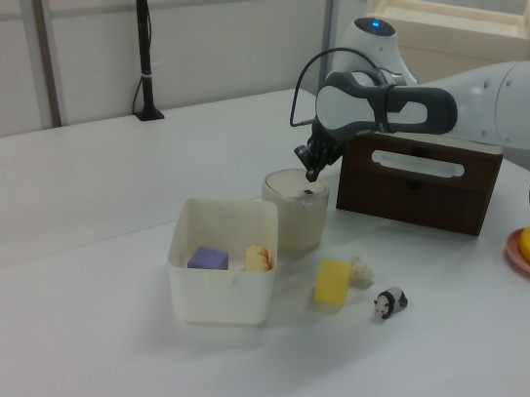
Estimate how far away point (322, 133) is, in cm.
109.2
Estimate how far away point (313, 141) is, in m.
1.116
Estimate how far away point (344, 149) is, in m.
1.185
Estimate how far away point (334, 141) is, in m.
1.100
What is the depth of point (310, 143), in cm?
112.3
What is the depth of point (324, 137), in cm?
109.4
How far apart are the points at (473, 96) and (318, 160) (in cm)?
44.0
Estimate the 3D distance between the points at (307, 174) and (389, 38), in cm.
34.5
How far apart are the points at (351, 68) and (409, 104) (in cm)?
20.7
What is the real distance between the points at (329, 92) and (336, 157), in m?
0.302
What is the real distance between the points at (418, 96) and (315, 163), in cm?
39.9
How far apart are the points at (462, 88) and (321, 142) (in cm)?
39.4
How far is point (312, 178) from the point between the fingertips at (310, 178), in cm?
1.4
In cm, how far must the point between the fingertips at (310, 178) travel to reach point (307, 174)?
2.2
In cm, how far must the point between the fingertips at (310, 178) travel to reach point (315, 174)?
2.5
